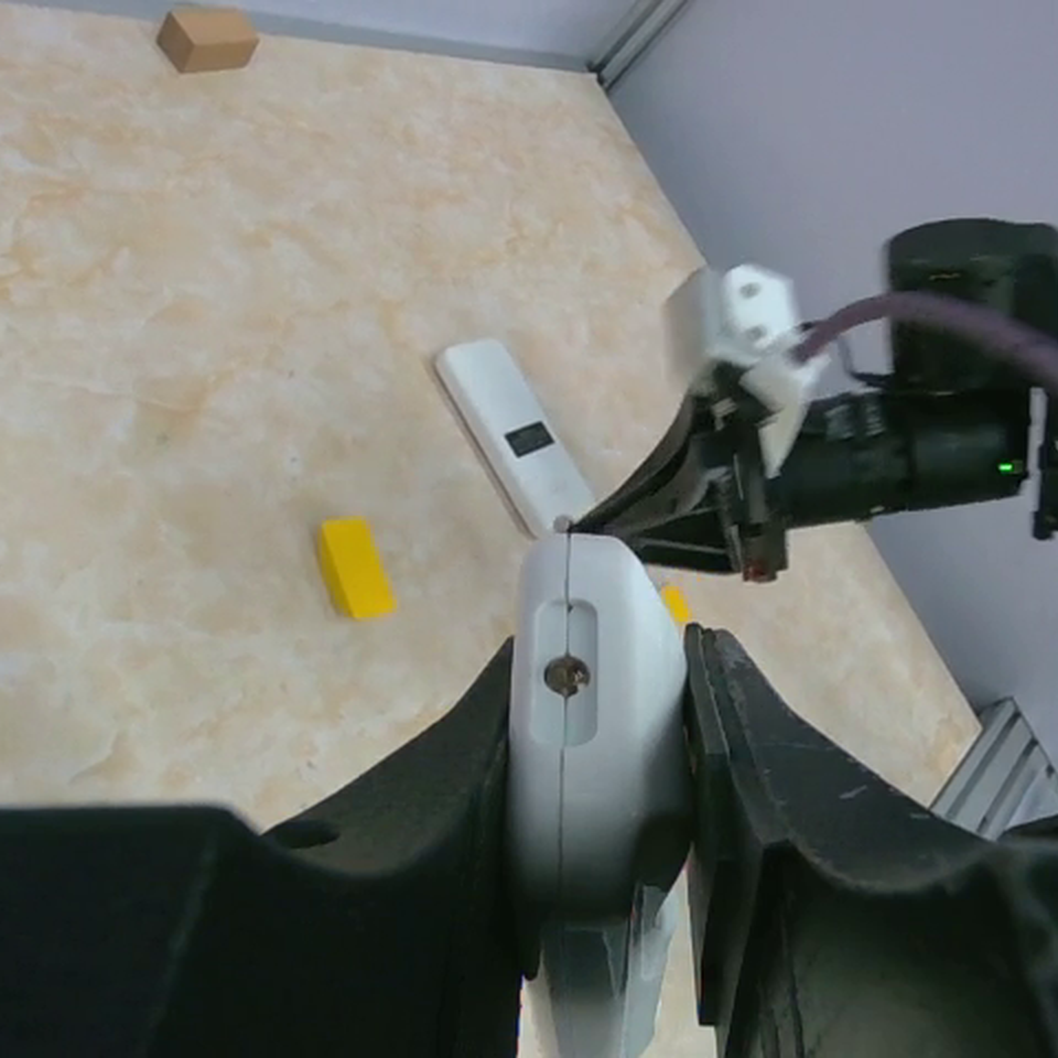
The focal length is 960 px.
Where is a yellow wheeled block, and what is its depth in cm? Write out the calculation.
Position in the image: (344, 541)
Endpoints: (335, 520), (369, 618)
Apparent size = √((369 - 335)² + (618 - 520)²) = 104 px
Real size ≈ 5.4 cm
Depth = focal length · real size / apparent size = 960 · 5.4 / 104 = 49.8 cm
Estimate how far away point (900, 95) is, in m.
0.795
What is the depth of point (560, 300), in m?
0.713
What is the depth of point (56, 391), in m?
0.436
